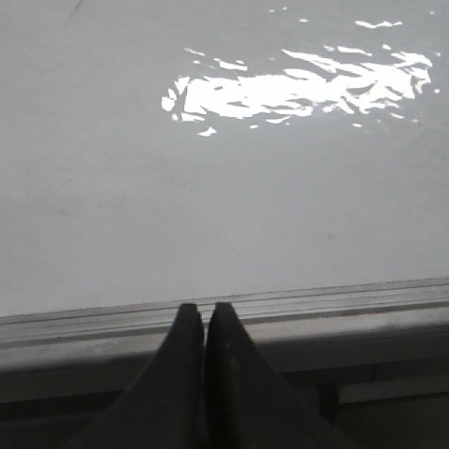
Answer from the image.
The off-center distance of the board near (92, 186) from the gripper centerline is 4.2 centimeters left.
The straight-line distance between the gripper tips and the rail near (326, 304) is 7.1 centimeters.
To face the board near (92, 186) head-on, the arm should shift in its camera frame up.
Along the gripper's pointing direction, the board near (92, 186) lies ahead of the fingertips by 7.1 centimeters.
